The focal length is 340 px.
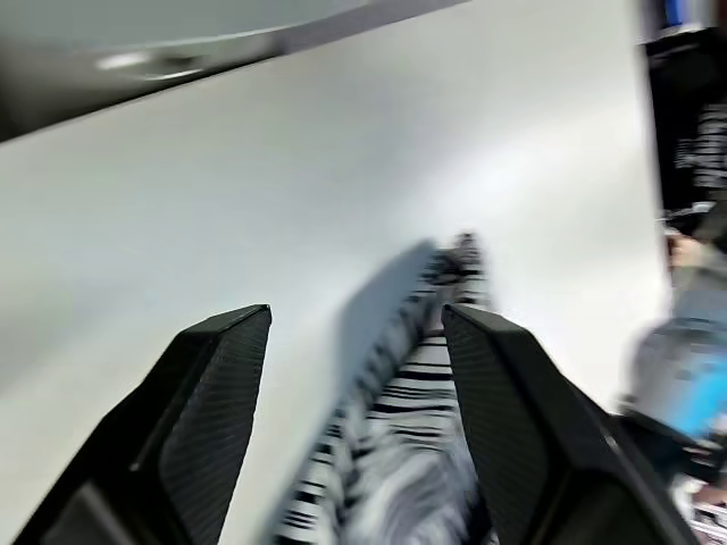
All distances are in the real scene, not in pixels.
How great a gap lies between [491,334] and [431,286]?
0.512 ft

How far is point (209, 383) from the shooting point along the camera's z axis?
6.5 centimetres

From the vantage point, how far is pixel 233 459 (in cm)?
7.7

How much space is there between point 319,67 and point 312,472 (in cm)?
20.8

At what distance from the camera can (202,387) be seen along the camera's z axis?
6.3 cm

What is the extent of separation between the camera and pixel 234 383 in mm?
77

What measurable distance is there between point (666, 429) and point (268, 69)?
30.0 centimetres

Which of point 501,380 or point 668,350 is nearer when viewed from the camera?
point 501,380

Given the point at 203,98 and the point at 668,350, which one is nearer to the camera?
the point at 203,98

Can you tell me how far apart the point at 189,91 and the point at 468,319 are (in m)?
0.14

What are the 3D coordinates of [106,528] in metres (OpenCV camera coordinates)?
(-0.038, 0.035, 0.051)

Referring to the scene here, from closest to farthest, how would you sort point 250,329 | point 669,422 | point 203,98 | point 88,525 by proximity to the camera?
1. point 88,525
2. point 250,329
3. point 203,98
4. point 669,422

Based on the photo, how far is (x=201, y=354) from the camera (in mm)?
66

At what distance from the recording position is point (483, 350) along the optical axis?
7.3 cm

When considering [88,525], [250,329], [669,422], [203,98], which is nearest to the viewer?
[88,525]

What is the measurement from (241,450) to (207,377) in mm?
28

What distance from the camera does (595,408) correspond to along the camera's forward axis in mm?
58

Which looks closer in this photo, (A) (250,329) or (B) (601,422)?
(B) (601,422)

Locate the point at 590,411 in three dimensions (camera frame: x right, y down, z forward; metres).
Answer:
(0.038, 0.020, 0.058)

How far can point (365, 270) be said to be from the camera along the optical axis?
19.5 cm

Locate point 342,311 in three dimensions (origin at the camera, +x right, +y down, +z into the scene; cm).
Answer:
(-1.0, 1.0, 18.3)

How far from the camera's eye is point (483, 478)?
0.251ft

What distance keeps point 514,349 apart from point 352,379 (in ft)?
0.42
